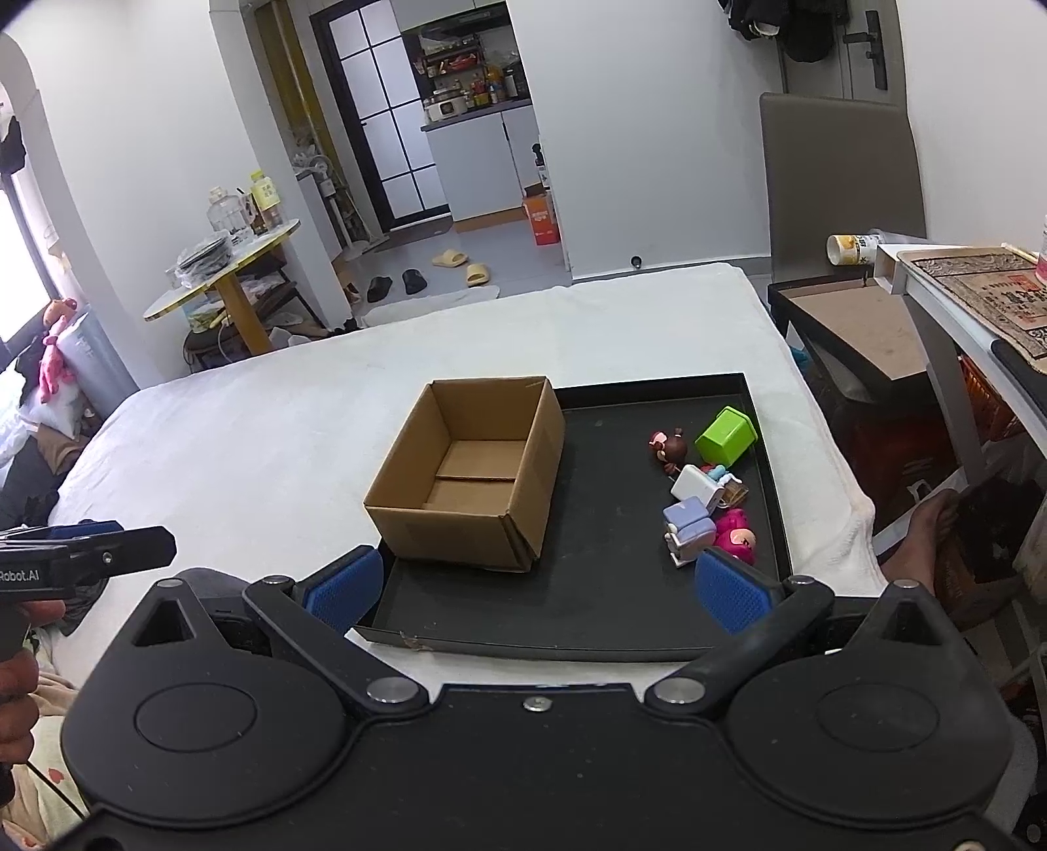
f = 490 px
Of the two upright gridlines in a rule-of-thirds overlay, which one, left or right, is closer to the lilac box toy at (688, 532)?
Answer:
right
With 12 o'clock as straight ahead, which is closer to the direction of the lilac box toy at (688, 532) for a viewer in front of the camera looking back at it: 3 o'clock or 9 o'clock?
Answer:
9 o'clock
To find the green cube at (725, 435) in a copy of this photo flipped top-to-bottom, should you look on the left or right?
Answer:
right
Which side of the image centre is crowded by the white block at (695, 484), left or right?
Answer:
right
